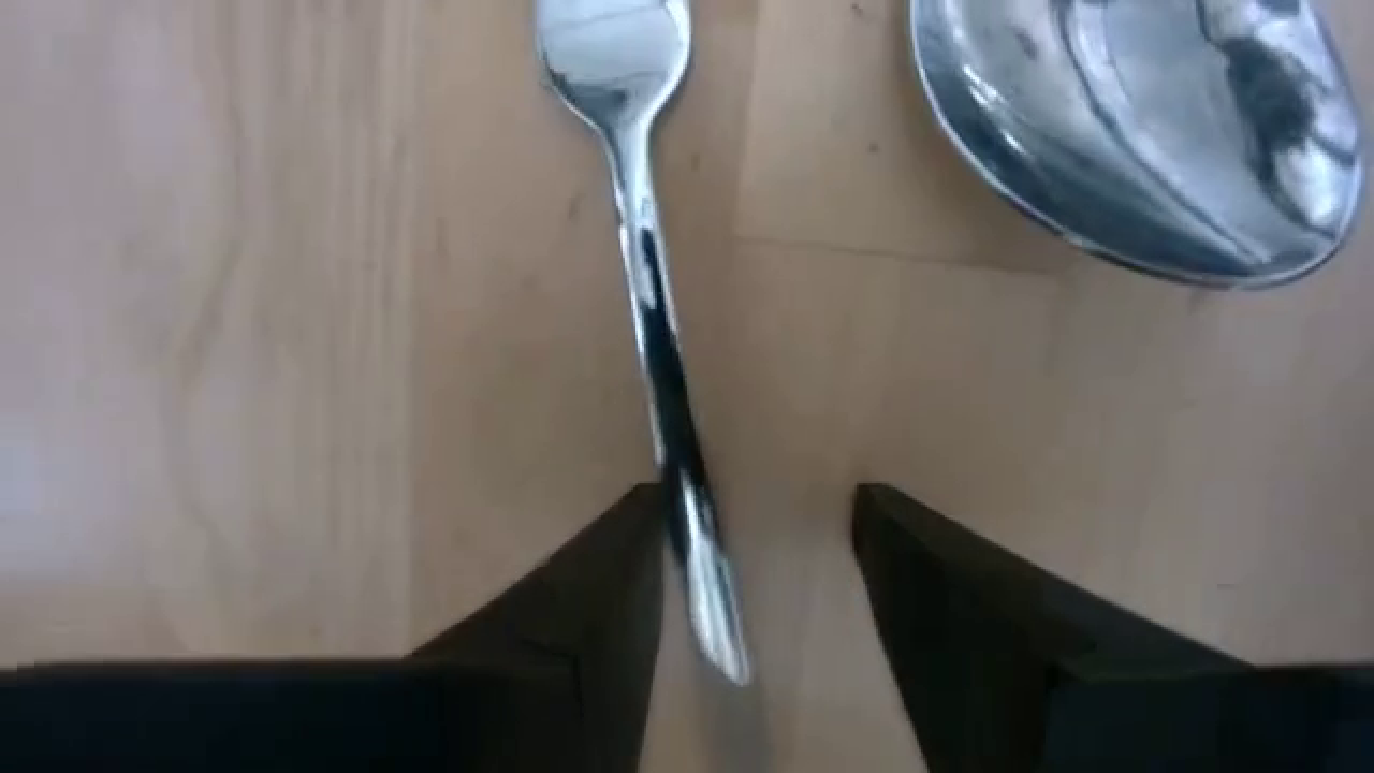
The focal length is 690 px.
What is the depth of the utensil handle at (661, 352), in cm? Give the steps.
Physical span ≈ 7.7 cm
Edges: (620, 137), (724, 673)
Span in pixels = √((724 - 620)² + (673 - 137)²) = 546 px
Depth = focal length · physical span / span in pixels = 690 · 7.7 / 546 = 9.7 cm
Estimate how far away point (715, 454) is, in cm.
9.6
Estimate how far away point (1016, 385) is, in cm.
9.1
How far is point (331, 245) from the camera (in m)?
0.10
